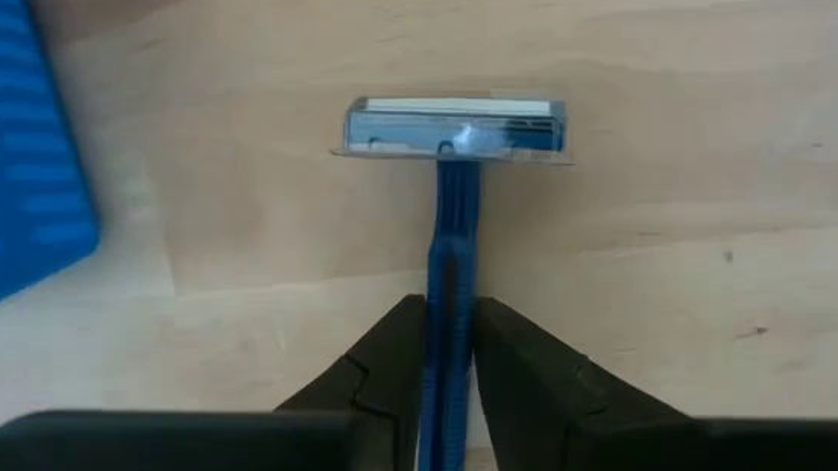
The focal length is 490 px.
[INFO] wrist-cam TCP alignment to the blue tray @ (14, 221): 3.8 inches to the left; 0.8 inches up.
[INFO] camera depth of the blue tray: 4.1 inches.
